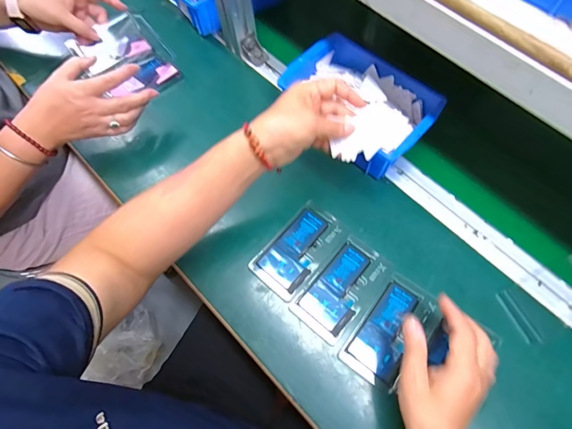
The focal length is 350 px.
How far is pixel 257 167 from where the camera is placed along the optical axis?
382 millimetres

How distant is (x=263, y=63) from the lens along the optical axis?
1.948 ft

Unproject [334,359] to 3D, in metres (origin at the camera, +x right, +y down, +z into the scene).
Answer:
(0.057, 0.171, 0.397)

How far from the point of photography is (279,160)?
0.39 metres

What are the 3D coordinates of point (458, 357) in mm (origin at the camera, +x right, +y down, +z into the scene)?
(156, 129, 302)

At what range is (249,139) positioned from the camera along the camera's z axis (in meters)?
0.36

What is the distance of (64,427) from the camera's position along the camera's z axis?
8.47 inches

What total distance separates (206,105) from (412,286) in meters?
0.43

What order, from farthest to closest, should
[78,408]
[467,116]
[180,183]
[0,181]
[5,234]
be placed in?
1. [467,116]
2. [5,234]
3. [0,181]
4. [180,183]
5. [78,408]

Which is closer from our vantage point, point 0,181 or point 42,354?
point 42,354

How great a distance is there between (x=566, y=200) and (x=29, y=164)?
1.01 m

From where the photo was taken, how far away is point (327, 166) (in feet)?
1.79

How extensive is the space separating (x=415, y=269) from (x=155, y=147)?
17.42 inches

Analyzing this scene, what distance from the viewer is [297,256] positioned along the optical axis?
17.63 inches

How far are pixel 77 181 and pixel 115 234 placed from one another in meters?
0.40

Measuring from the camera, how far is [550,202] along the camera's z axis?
31.22 inches

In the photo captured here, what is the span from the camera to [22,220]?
2.099 feet

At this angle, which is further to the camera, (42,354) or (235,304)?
(235,304)

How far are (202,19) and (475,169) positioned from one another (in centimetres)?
74.1

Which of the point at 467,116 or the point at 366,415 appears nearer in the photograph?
the point at 366,415

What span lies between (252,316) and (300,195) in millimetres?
210

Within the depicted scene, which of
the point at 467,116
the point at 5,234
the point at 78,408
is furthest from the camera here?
the point at 467,116

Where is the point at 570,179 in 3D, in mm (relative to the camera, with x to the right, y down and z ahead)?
(632, -77, 760)
